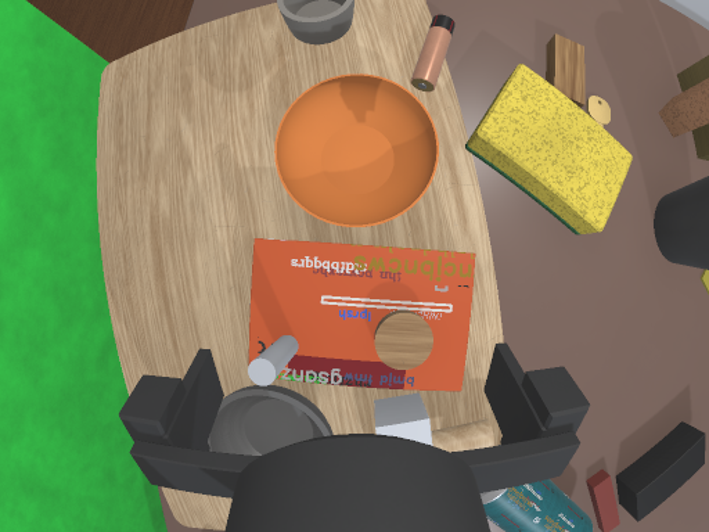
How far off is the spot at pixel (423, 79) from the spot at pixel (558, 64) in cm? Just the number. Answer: 11.7
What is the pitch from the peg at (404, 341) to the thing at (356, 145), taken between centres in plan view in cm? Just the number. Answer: 11.6
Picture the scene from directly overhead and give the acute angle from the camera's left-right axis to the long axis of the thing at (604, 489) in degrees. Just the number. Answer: 61
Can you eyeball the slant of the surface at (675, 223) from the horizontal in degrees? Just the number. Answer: 83
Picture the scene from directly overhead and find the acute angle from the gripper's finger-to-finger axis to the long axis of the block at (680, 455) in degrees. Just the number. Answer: 24
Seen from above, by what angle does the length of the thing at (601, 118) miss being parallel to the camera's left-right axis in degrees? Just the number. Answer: 77
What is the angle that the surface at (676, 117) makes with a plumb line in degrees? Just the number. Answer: 0
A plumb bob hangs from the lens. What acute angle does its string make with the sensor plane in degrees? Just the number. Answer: 88
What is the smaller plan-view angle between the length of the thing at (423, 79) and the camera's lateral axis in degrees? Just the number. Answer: 71
